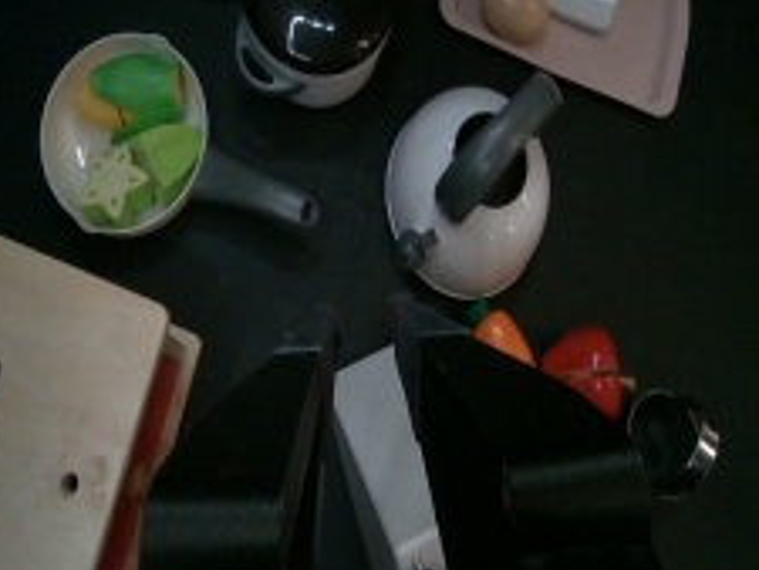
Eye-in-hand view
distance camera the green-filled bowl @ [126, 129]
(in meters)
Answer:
The green-filled bowl @ [126, 129] sits about 0.372 m away.
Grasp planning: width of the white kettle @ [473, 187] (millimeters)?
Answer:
Somewhere near 112 mm.
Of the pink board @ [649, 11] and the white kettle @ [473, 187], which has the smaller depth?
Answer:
The nearer one is the white kettle.
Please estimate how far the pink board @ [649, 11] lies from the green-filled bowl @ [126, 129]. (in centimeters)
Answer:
Just about 43.9 cm.
